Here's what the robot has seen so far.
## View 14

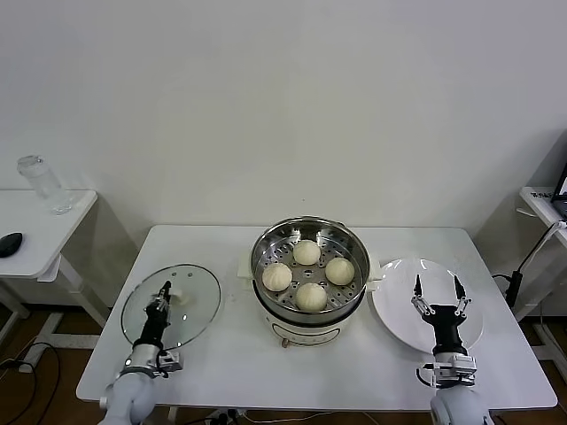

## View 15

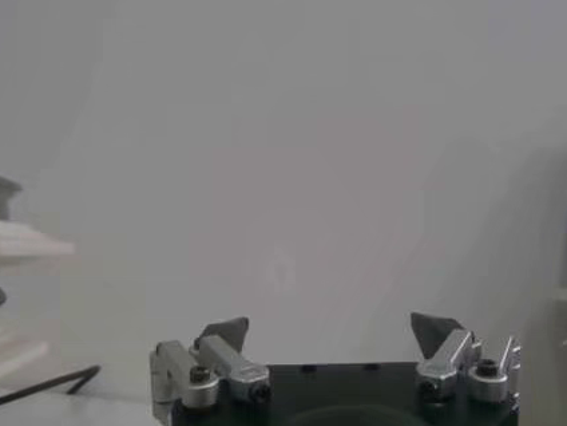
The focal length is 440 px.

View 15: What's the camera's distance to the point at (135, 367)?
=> 54.1 centimetres
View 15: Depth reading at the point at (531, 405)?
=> 58.0 centimetres
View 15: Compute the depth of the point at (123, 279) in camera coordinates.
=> 55.1 centimetres
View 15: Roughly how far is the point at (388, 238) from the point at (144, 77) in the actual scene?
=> 37.5 centimetres
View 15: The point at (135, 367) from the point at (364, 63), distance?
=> 49.3 centimetres
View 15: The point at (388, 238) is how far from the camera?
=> 58.7 centimetres
